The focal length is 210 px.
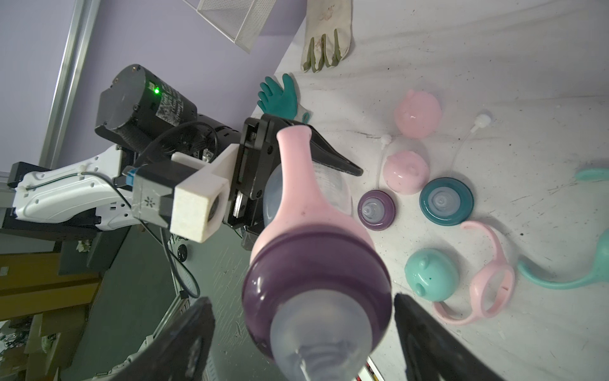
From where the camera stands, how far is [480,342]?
0.286m

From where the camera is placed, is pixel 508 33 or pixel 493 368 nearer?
pixel 493 368

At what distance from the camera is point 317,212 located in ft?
0.319

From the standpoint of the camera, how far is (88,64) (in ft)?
1.491

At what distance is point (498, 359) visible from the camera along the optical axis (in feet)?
0.897

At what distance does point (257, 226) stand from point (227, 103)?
0.563 metres

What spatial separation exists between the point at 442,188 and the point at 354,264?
30.4 cm

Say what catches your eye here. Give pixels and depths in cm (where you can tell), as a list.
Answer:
- fitted purple collar (317, 273): 7.6 cm
- mint dome cap (431, 273): 28.8 cm
- mint ring (601, 265)
- spare pink ring (494, 244)
- loose purple collar (376, 209): 37.1 cm
- teal collar (446, 200): 30.8 cm

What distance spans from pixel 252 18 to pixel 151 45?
0.249m

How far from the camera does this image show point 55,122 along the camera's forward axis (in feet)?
1.556

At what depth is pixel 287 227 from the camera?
92 millimetres

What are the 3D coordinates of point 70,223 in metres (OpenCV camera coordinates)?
(-0.369, 0.057, 0.342)

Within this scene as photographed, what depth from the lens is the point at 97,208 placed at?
0.367m

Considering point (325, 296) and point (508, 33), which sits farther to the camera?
point (508, 33)

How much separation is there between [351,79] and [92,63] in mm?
559

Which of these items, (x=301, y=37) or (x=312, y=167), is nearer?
(x=312, y=167)

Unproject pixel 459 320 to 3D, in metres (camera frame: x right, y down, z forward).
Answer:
(0.216, 0.170, 0.290)

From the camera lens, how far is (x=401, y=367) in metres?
0.337
